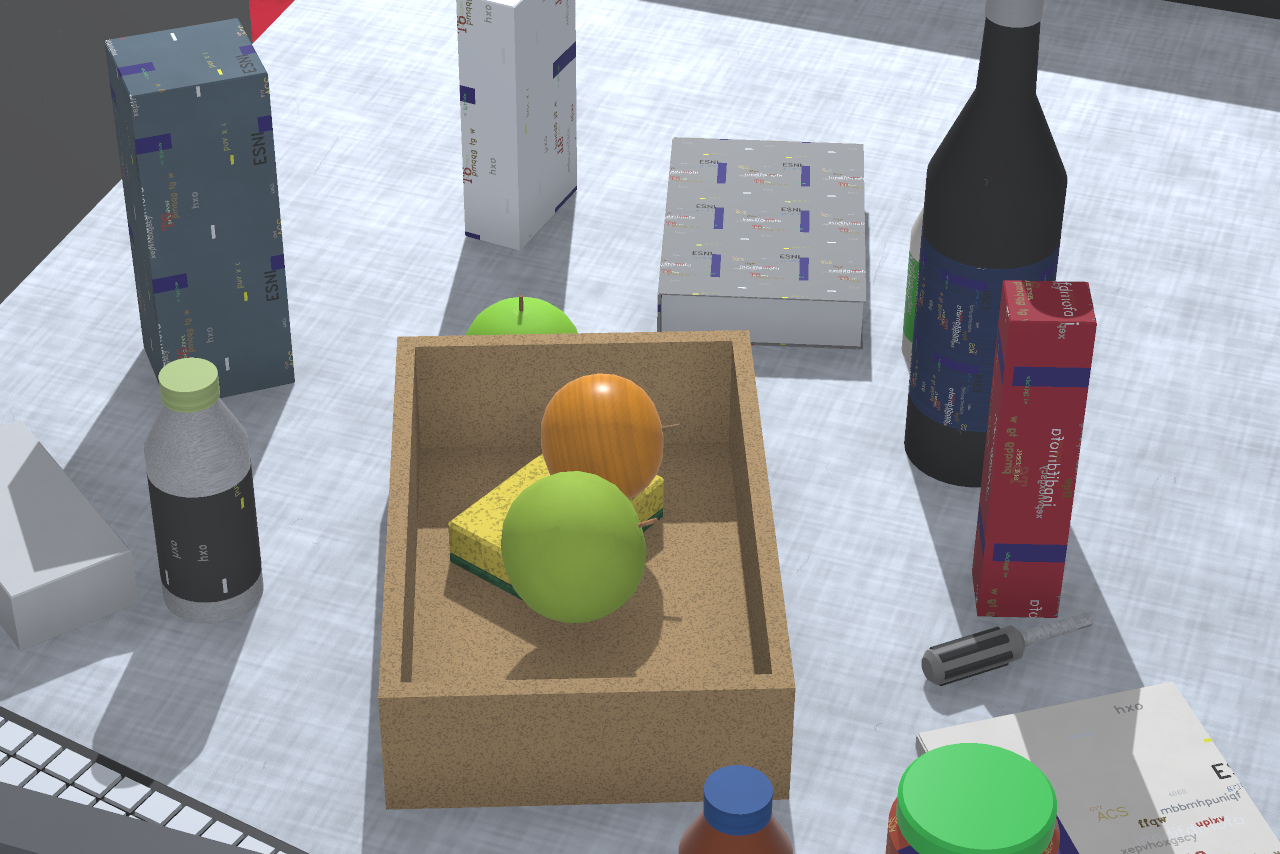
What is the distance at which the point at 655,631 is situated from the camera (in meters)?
1.424

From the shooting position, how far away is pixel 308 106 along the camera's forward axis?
1.867 meters

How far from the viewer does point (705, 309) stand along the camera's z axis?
64.12 inches

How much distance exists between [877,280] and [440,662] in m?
0.447

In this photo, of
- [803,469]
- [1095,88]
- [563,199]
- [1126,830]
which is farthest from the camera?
[1095,88]

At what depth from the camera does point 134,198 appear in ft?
5.010

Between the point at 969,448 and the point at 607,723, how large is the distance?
1.073ft

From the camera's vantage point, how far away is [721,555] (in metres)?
1.475

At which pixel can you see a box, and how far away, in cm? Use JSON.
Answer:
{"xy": [1032, 446], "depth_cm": 136.9}

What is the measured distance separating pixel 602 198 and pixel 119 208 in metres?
0.318

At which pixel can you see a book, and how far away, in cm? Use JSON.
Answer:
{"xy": [765, 241], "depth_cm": 166.8}

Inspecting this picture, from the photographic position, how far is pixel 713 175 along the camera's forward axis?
1730 millimetres

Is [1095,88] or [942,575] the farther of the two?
[1095,88]

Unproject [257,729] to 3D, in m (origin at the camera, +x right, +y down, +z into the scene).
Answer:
(-0.196, 0.155, 1.366)

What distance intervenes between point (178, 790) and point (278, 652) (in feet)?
0.361

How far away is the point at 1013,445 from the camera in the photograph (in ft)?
4.490

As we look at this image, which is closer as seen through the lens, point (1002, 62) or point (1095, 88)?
point (1002, 62)

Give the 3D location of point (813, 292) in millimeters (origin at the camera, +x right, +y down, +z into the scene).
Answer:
(105, -82, 1623)

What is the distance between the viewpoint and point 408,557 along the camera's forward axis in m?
1.385
